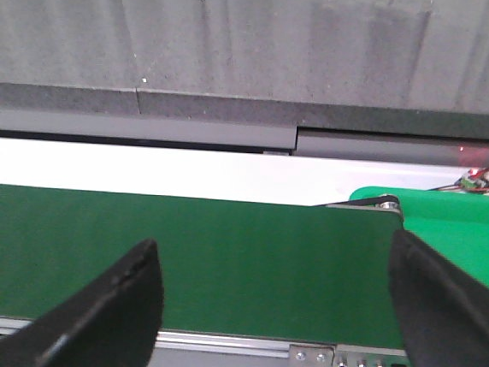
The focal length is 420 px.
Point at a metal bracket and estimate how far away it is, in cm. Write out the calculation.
Pixel: (301, 352)
Edge pixels: (289, 355), (333, 355)
Span in the image = 333 - 289 = 44 px
Actual span ≈ 3.3 cm
Distance = focal length · actual span / span in the image = 420 · 3.3 / 44 = 31.5 cm
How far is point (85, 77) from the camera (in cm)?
58.2
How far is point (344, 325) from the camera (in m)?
0.329
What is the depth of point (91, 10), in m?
0.794
